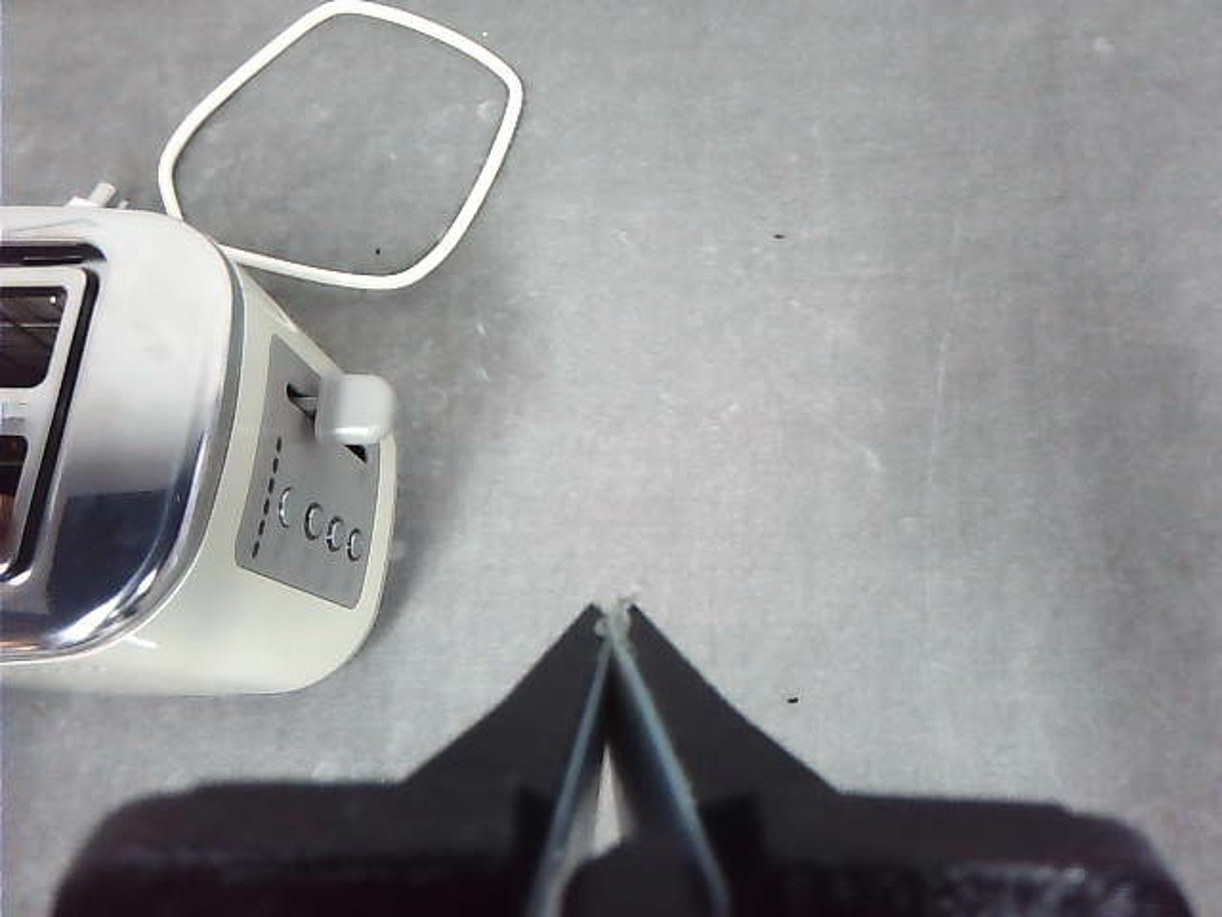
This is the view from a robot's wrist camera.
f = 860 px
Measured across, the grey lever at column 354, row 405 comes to 3.6 centimeters.
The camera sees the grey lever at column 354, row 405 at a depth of 31.2 centimeters.
